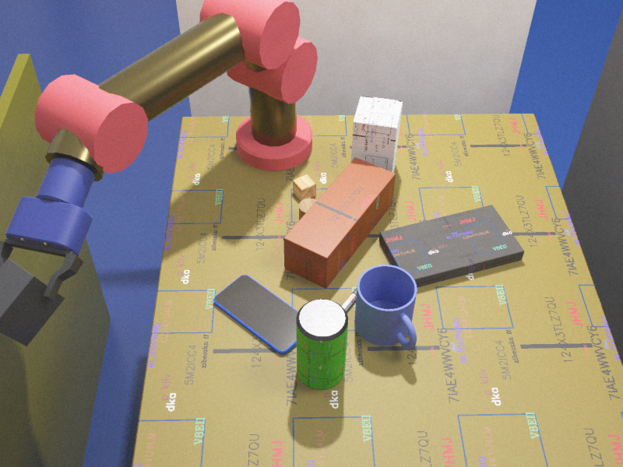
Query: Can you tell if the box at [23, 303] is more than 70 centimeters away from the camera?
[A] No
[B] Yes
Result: [B]
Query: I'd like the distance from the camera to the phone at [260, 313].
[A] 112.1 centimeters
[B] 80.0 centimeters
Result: [A]
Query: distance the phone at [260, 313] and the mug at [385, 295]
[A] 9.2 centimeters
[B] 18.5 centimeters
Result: [B]
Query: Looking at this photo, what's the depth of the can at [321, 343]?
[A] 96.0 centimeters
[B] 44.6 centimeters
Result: [A]
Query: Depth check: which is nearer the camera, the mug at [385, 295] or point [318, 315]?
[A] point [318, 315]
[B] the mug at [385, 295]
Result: [A]
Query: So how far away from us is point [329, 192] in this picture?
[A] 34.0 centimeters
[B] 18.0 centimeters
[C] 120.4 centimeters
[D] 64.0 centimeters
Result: [C]
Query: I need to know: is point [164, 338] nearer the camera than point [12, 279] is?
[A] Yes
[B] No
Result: [B]
